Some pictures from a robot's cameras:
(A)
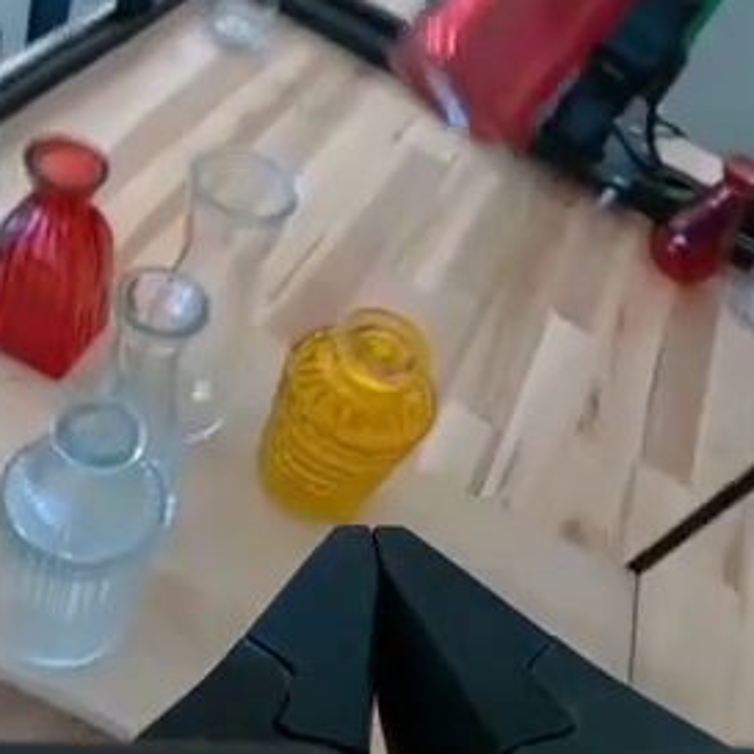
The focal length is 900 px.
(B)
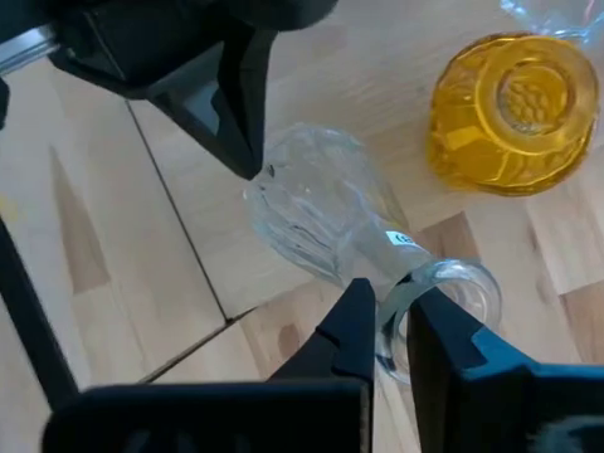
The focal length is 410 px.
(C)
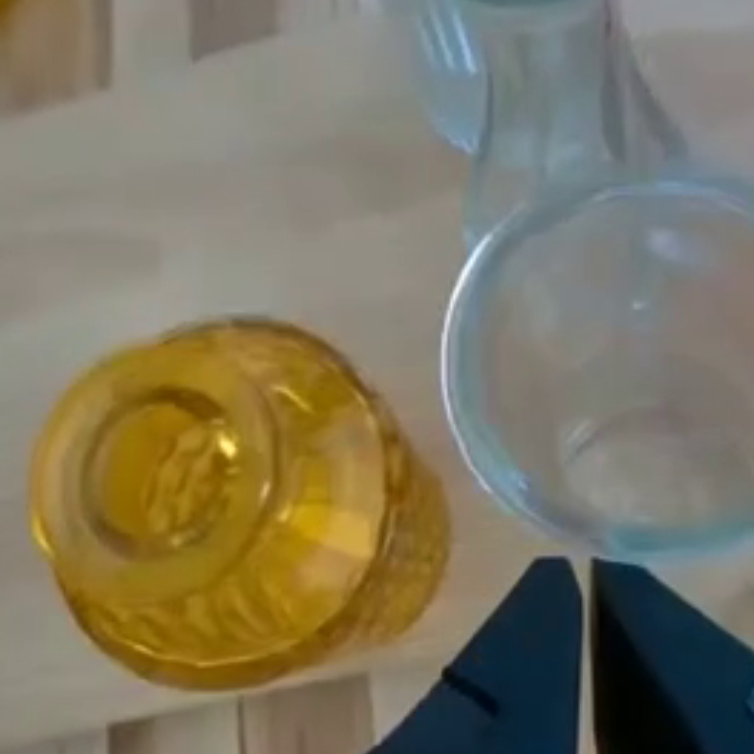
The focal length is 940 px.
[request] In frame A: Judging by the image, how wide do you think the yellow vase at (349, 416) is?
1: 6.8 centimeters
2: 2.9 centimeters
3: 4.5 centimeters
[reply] 1
